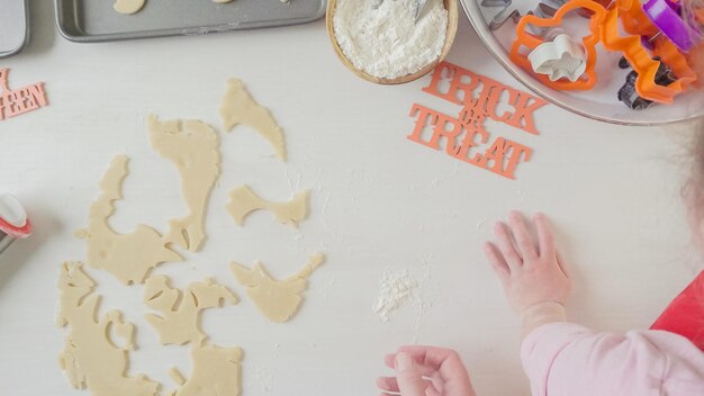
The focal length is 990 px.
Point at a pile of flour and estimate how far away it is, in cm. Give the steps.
Pixel: (393, 293)
Edges: (379, 316), (407, 271)
Span in pixels = sqrt((407 - 379)**2 + (316 - 271)**2) = 53 px
True span ~ 5.7 cm
Depth = focal length * true span / span in pixels = 990 * 5.7 / 53 = 106.5 cm
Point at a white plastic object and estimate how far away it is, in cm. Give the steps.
Pixel: (559, 59)
Edges: (528, 57), (586, 60)
Span in pixels = sqrt((586 - 528)**2 + (60 - 57)**2) = 58 px
True span ~ 6.0 cm
Depth = focal length * true span / span in pixels = 990 * 6.0 / 58 = 102.4 cm
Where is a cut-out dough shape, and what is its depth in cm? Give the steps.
Pixel: (191, 171)
Edges: (183, 120), (196, 251)
Span in pixels = sqrt((196 - 183)**2 + (251 - 120)**2) = 132 px
True span ~ 14.3 cm
Depth = focal length * true span / span in pixels = 990 * 14.3 / 132 = 107.2 cm
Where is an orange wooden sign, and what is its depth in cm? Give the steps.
Pixel: (475, 118)
Edges: (414, 104), (532, 150)
Span in pixels = sqrt((532 - 414)**2 + (150 - 104)**2) = 127 px
True span ~ 13.7 cm
Depth = focal length * true span / span in pixels = 990 * 13.7 / 127 = 106.8 cm
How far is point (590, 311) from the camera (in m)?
1.045
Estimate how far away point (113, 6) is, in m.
1.093
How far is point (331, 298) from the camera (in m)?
1.063
